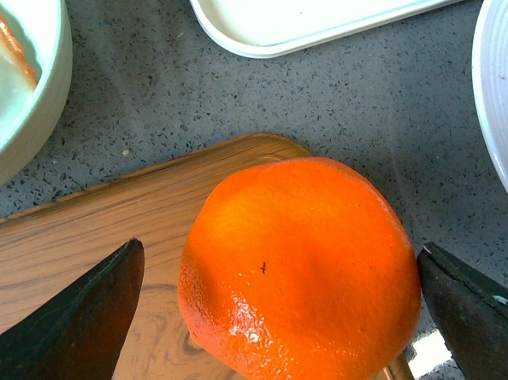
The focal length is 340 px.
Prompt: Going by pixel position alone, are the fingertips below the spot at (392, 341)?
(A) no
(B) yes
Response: A

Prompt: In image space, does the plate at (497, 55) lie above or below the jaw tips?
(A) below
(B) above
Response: B

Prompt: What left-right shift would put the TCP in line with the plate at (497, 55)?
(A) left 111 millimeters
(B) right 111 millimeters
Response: B

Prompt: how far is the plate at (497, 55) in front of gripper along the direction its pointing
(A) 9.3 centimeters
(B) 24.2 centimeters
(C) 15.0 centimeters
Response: A

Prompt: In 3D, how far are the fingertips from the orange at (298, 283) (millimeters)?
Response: 18 millimeters.

